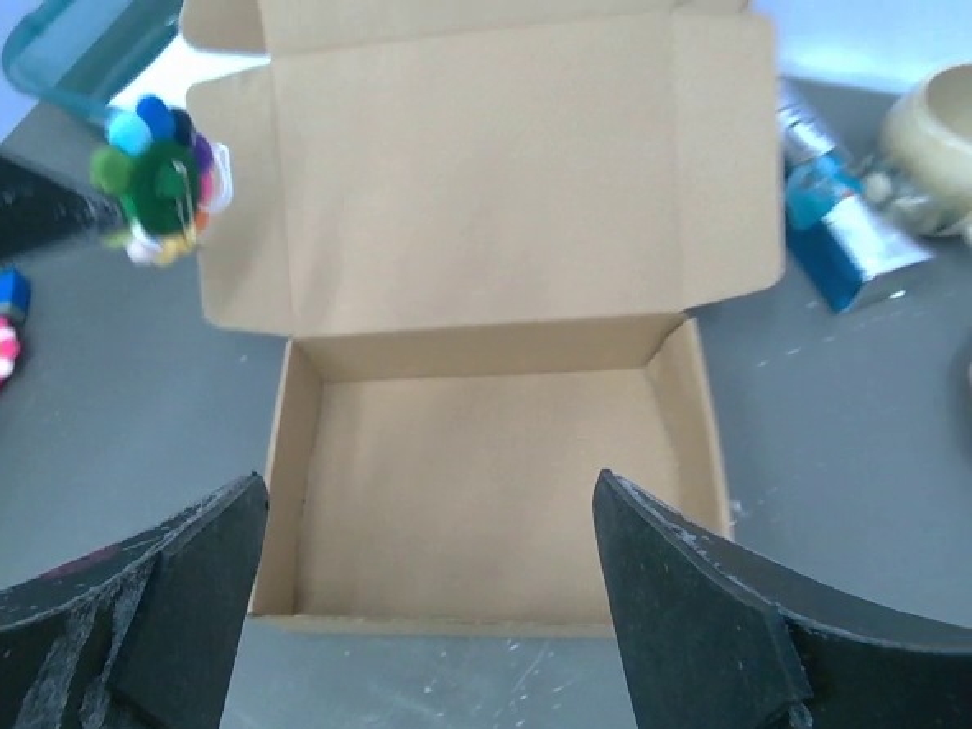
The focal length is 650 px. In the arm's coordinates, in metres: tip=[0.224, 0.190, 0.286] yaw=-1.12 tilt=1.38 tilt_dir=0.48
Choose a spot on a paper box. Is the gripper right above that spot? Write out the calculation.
Paper box: at (490, 196)
Spot straight below the gripper: (502, 651)
Gap right in the picture ≈ 0.011 m
Gap up in the picture ≈ 0.251 m
Picture right, in the arm's axes = (cos(yaw), sin(yaw)) = (cos(-1.12), sin(-1.12)) = (0.436, -0.900)
Picture up, in the arm's axes = (-sin(yaw), cos(yaw)) = (0.900, 0.436)
Move = gap right * picture right + gap up * picture up = 0.011 * (0.436, -0.900) + 0.251 * (0.900, 0.436) = (0.231, 0.100) m
Target = tip + move = (0.224, 0.190) + (0.231, 0.100) = (0.455, 0.290) m
Length of the move = sqrt(0.231^2 + 0.100^2) = 0.252 m
Lined up (within 0.02 m)? 0.252 >= 0.02, so no
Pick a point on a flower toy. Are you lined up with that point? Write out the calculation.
Flower toy: at (158, 165)
Spot straight below the gripper: (502, 651)
Gap right in the picture ≈ -0.126 m
Gap up in the picture ≈ 0.168 m
Picture right, in the arm's axes = (cos(yaw), sin(yaw)) = (cos(-1.12), sin(-1.12)) = (0.436, -0.900)
Picture up, in the arm's axes = (-sin(yaw), cos(yaw)) = (0.900, 0.436)
Move = gap right * picture right + gap up * picture up = -0.126 * (0.436, -0.900) + 0.168 * (0.900, 0.436) = (0.096, 0.187) m
Target = tip + move = (0.224, 0.190) + (0.096, 0.187) = (0.320, 0.377) m
Length of the move = sqrt(0.096^2 + 0.187^2) = 0.210 m
Lined up (within 0.02 m)? 0.210 >= 0.02, so no
